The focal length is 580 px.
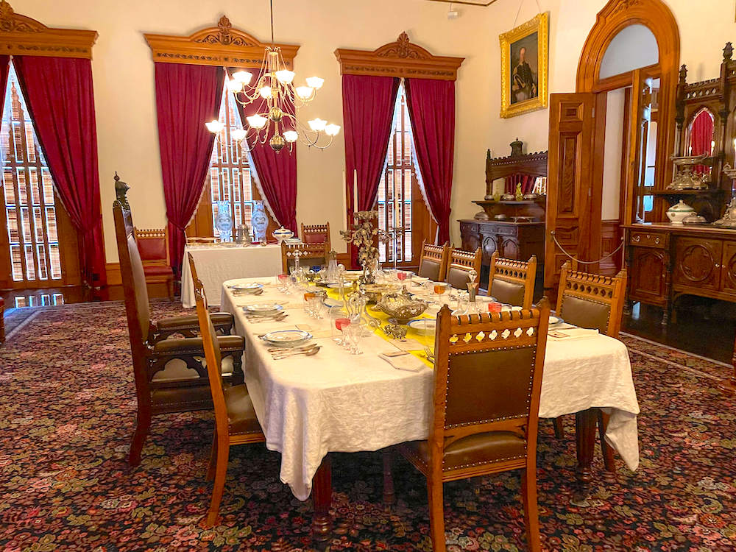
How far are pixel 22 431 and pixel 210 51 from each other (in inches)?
242

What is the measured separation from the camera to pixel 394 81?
8.91 m

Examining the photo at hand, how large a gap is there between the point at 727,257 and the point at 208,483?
4633 millimetres

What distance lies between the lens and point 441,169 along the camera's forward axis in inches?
365

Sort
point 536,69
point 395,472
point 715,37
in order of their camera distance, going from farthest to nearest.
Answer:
point 536,69
point 715,37
point 395,472

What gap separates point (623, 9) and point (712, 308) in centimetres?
346

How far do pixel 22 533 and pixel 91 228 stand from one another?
625 centimetres

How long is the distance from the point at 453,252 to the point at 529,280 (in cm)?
110

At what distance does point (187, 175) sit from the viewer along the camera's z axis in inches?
320

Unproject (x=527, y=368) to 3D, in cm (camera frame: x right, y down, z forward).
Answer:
(56, 33, 204)

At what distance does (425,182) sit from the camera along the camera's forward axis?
9273 mm

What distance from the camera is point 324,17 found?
8508 mm

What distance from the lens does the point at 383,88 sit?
884cm

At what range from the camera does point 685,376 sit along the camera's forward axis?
415cm

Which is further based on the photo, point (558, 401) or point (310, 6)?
point (310, 6)

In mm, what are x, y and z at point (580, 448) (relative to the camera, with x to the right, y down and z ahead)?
(981, 797, 2672)

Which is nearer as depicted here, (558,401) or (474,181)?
(558,401)

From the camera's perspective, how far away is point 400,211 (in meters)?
9.52

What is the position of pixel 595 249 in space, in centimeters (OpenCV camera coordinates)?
(288, -33, 734)

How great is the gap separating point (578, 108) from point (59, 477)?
6174mm

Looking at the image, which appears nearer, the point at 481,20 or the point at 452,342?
the point at 452,342

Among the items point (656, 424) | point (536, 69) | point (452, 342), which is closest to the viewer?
point (452, 342)

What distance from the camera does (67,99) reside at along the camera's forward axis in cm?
761
